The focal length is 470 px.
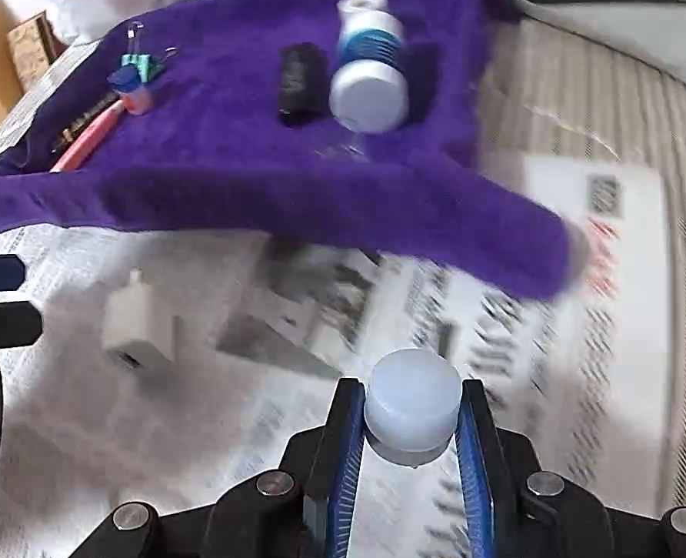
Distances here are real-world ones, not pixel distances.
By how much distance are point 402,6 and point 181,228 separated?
21.0 centimetres

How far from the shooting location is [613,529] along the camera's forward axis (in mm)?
64

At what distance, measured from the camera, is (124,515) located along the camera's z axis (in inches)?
2.78

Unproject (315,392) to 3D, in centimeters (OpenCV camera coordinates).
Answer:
(-1.1, 4.2, 17.3)

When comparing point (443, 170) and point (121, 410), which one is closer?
point (443, 170)

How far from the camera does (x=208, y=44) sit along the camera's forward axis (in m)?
0.348

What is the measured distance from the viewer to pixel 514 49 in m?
0.259

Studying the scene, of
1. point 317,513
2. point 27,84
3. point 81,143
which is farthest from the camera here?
point 27,84

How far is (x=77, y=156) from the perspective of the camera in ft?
0.971

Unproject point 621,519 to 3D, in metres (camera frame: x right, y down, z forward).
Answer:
(0.048, 0.044, 0.066)

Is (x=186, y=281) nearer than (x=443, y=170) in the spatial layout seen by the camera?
No

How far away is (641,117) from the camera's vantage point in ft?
0.677

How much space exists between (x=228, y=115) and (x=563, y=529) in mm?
279

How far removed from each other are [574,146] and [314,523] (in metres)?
0.206

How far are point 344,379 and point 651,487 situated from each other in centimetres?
10.7

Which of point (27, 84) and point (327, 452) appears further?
point (27, 84)

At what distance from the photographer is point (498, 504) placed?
7.1cm

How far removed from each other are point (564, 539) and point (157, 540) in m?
0.068

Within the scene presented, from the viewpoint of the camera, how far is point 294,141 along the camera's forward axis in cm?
24.6

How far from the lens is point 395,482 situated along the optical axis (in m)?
0.146

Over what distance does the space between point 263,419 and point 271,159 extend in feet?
0.445

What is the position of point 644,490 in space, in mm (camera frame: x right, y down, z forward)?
(95, 70, 119)

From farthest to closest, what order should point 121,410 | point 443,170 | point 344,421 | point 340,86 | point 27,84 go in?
point 27,84 → point 340,86 → point 121,410 → point 443,170 → point 344,421
